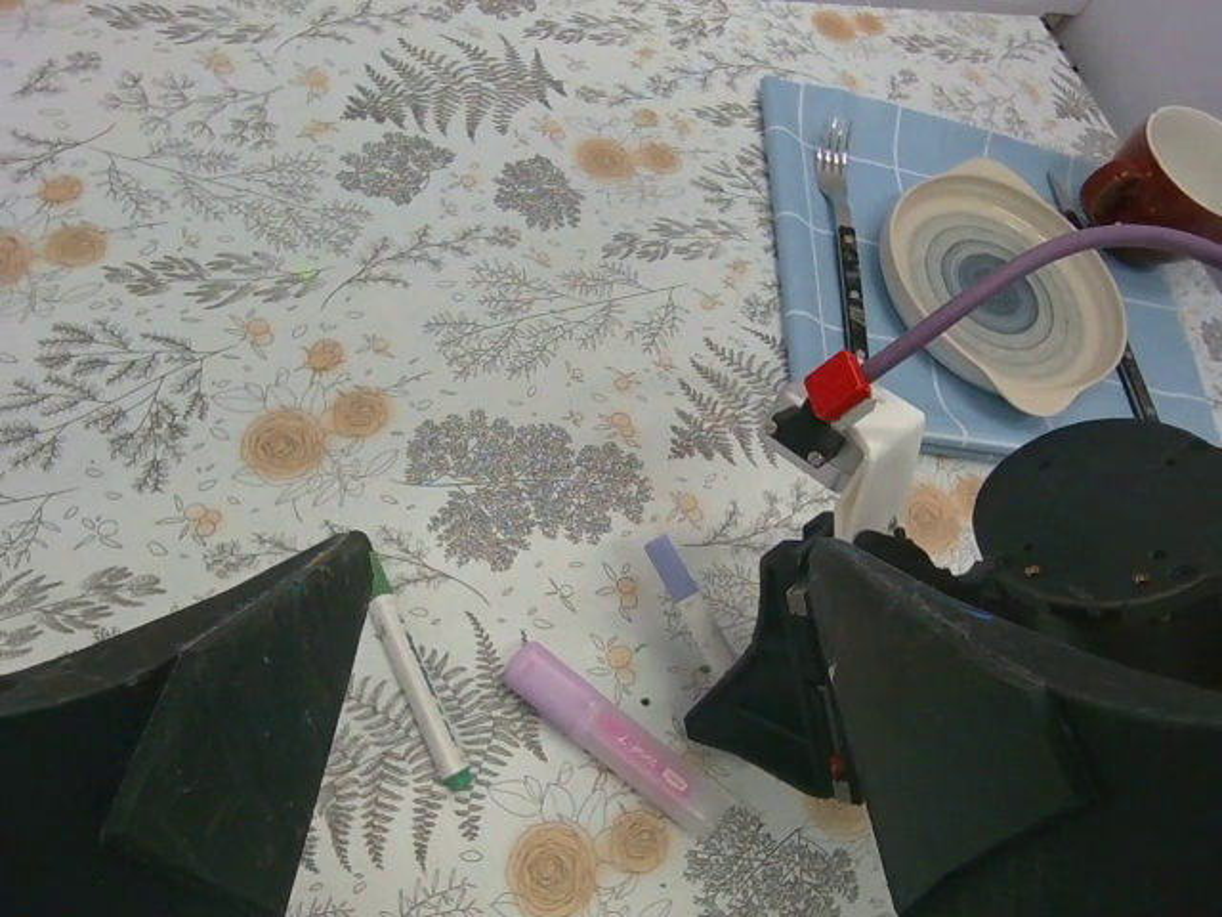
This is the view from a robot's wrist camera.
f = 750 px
What would you say the width of the pink highlighter is?
Options: 11 mm | 3 mm | 22 mm | 6 mm

22 mm

What's the overall length of the pink highlighter?
Options: 198 mm | 119 mm

119 mm

distance camera the pink highlighter
Options: 338 mm | 675 mm

338 mm

I want to know how far the white pen at pixel <451, 763> is from the pink highlighter at pixel <548, 686>.
Options: 53 mm | 26 mm

53 mm

